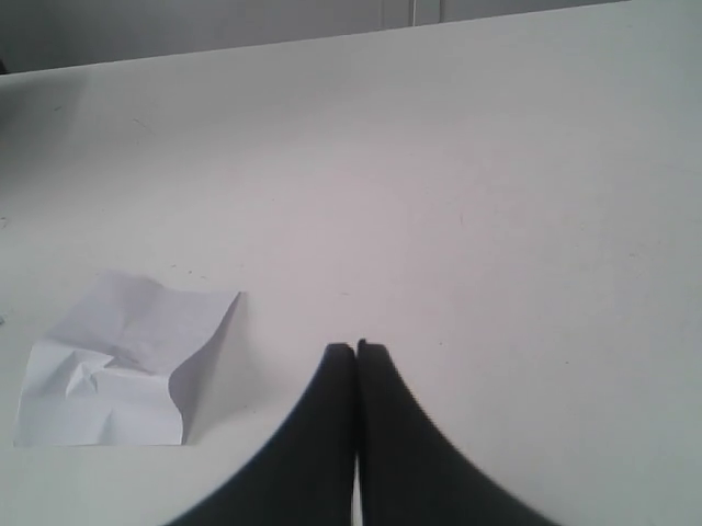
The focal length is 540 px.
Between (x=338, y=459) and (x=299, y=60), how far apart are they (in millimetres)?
635

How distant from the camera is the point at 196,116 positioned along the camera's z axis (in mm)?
579

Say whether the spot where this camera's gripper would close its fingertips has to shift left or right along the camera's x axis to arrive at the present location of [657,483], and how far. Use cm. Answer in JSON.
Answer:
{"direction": "right", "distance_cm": 16.3}

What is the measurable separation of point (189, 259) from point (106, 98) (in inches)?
11.63

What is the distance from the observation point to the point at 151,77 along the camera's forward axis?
0.645 m

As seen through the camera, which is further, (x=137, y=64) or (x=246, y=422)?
(x=137, y=64)

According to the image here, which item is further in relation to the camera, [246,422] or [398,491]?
[246,422]

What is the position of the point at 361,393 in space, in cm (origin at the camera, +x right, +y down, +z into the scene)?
(0.2, 2.7, 9.3)

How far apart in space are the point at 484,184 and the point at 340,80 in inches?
9.14

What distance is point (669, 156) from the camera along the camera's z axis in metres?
0.492

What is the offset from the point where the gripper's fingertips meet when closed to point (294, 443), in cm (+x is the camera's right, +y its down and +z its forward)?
(-0.9, -0.3, -4.2)

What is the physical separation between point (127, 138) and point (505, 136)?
0.379 m

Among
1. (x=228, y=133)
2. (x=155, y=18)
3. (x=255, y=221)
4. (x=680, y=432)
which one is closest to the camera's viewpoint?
(x=680, y=432)

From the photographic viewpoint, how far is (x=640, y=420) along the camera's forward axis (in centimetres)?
31.7

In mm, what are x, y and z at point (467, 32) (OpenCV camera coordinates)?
(150, -262, 688)

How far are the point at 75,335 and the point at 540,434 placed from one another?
29.9cm

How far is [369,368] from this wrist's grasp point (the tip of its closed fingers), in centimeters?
1.9

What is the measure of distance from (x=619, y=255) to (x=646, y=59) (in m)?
0.321

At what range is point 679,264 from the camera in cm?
40.1

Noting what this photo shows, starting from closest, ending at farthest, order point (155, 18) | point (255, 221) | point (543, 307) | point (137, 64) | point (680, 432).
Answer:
point (680, 432)
point (543, 307)
point (255, 221)
point (137, 64)
point (155, 18)

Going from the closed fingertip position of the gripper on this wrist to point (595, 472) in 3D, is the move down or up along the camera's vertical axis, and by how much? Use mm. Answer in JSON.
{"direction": "down", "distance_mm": 95}

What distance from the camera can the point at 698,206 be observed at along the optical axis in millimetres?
444

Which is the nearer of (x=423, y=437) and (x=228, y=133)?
(x=423, y=437)

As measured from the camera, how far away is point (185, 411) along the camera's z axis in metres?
0.329

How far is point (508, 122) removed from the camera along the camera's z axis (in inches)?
21.46

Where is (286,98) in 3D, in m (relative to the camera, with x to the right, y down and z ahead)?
(-0.069, -0.156, 0.597)

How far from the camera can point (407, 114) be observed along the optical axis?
563mm
